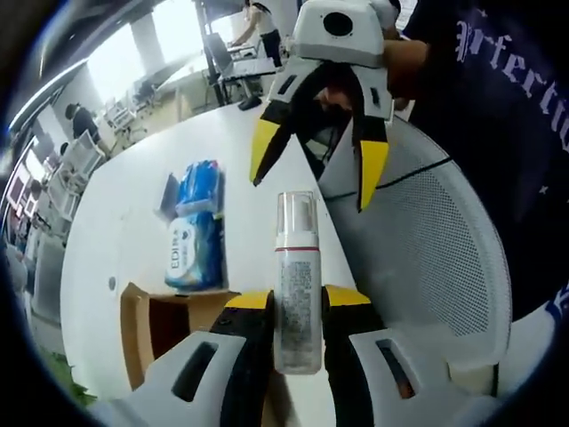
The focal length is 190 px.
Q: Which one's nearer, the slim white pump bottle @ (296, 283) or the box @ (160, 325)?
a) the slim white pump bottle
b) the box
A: a) the slim white pump bottle
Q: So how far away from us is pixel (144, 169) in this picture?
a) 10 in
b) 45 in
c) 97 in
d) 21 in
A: d) 21 in
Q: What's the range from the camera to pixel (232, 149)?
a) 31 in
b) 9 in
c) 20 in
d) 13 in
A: c) 20 in
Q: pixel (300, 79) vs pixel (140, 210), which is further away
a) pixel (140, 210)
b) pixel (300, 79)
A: a) pixel (140, 210)
